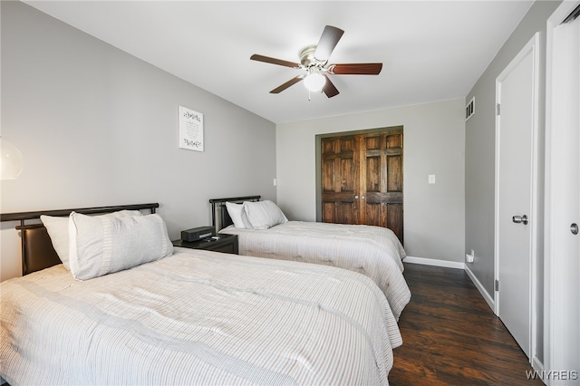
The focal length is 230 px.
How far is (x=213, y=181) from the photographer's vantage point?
2.99 metres

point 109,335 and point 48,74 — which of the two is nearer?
point 109,335

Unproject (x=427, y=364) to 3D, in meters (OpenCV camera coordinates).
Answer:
(0.91, 1.14, 1.54)

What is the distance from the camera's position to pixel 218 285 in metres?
1.22

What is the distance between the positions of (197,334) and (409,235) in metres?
3.52

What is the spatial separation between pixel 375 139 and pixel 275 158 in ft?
5.93

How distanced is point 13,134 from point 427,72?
11.4ft

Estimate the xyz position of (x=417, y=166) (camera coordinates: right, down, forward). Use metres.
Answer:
(1.92, -0.40, 3.49)

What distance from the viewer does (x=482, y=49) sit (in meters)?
2.04

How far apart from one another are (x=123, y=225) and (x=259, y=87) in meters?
2.10

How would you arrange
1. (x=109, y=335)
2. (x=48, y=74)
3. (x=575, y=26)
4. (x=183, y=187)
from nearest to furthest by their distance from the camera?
(x=109, y=335) → (x=575, y=26) → (x=48, y=74) → (x=183, y=187)

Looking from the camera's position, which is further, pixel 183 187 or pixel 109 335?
pixel 183 187

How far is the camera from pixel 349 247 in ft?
7.13

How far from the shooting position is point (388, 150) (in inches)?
148

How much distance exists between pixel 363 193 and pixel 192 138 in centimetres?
277

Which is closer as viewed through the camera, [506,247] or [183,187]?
[506,247]

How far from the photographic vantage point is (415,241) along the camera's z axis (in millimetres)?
3543

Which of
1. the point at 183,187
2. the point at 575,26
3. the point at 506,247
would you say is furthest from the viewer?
the point at 183,187

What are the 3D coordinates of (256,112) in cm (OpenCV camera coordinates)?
(-54, -131, 377)

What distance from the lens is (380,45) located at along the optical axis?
197 cm

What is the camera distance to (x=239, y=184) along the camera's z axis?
135 inches

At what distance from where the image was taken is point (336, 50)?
2.04 metres

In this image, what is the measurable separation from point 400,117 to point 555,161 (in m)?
2.46
